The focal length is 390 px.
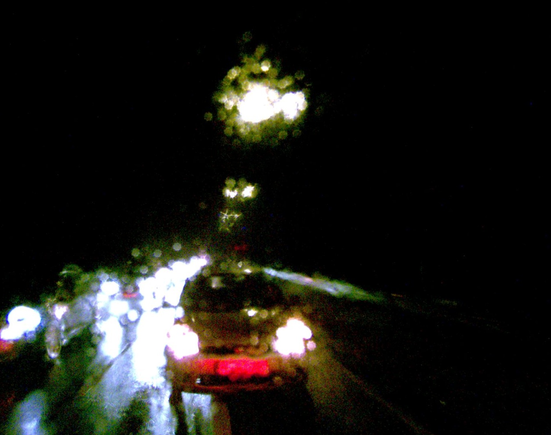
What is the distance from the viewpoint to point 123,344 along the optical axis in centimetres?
748

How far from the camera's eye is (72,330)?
6.64 meters

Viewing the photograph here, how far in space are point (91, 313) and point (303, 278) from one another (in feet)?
31.1

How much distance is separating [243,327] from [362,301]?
5557mm

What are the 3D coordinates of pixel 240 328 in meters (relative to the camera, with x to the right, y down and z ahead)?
(-0.37, 1.25, 4.36)

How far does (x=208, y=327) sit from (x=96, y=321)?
519cm

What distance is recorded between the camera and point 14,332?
199 inches

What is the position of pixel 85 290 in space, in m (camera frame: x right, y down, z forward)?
(-4.16, 1.59, 8.04)

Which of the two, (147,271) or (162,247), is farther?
(162,247)

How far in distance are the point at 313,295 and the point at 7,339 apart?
10170 mm

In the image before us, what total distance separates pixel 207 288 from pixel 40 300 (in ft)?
15.2

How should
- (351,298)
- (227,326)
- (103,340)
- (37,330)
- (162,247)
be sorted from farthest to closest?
(162,247), (351,298), (103,340), (37,330), (227,326)

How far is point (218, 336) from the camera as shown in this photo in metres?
4.15

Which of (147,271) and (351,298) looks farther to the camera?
(147,271)

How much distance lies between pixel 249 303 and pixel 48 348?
3.33 metres

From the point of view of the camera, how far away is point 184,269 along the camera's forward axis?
101 ft

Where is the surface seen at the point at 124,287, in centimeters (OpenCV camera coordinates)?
(-513, 237, 1278)

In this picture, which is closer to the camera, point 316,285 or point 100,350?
point 100,350

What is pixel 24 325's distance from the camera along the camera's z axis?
5094 mm

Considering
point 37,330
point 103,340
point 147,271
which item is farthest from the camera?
point 147,271

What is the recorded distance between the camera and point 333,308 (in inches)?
437

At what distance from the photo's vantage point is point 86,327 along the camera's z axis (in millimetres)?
7304

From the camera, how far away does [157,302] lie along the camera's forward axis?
13393 mm
